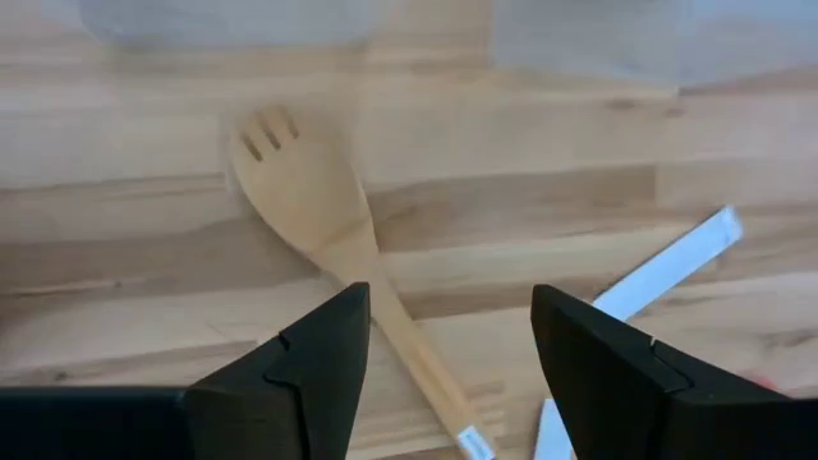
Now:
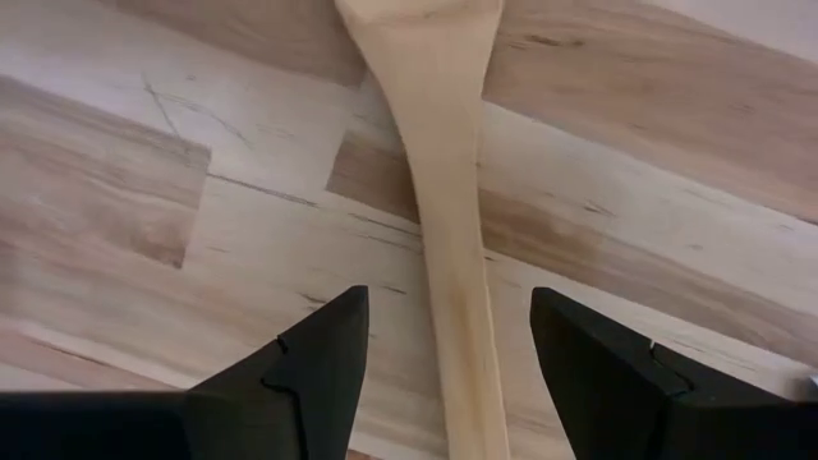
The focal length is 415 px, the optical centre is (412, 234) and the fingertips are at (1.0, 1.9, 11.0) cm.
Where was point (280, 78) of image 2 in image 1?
[277, 290]
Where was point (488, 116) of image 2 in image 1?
[387, 260]
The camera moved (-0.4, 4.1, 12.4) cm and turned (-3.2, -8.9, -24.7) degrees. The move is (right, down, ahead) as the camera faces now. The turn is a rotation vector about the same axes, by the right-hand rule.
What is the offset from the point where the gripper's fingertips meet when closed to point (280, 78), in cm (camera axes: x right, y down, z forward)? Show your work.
In image 1: (277, 290)
Lens distortion: small
Without the rotation = (277, 290) rotated by (3.2, 8.9, 24.7) degrees = (338, 220)
Parallax in y = 220 - 78 = 142 px
Pixels from centre = 220 - 234 = -14 px
Depth = (focal length × move down - pixels from centre × move ahead) / parallax = (415 × 4.1 - (-14) × 12.4) / 142 = (1701.5 - (-173.6)) / 142 = 1875.1 / 142 = 13.2 cm
Right of the camera = (x - centre x) × depth / focal length = (280 - 412) × 13.2 / 415 = -4.2 cm
Down from the camera = (y - centre y) × depth / focal length = (78 - 234) × 13.2 / 415 = -5.0 cm
From the fingertips = (right, down, depth) - fingertips = (-4.2, -5.0, 13.2) - (1.0, 1.9, 11.0) = (-5.2, -6.9, 2.2) cm
Is that point where the fingertips would close? no
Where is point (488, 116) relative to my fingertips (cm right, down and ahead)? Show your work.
In image 1: (387, 260)
Lens distortion: small
Without the rotation = (387, 260) rotated by (3.2, 8.9, 24.7) degrees = (446, 238)
Parallax in y = 238 - 116 = 122 px
Pixels from centre = 238 - 234 = 4 px
Depth = (focal length × move down - pixels from centre × move ahead) / parallax = (415 × 4.1 - 4 × 12.4) / 122 = (1701.5 - 49.6) / 122 = 1651.9 / 122 = 13.5 cm
Right of the camera = (x - centre x) × depth / focal length = (488 - 412) × 13.5 / 415 = 2.5 cm
Down from the camera = (y - centre y) × depth / focal length = (116 - 234) × 13.5 / 415 = -3.8 cm
From the fingertips = (right, down, depth) - fingertips = (2.5, -3.8, 13.5) - (1.0, 1.9, 11.0) = (1.5, -5.7, 2.5) cm
Is that point where the fingertips would close? no
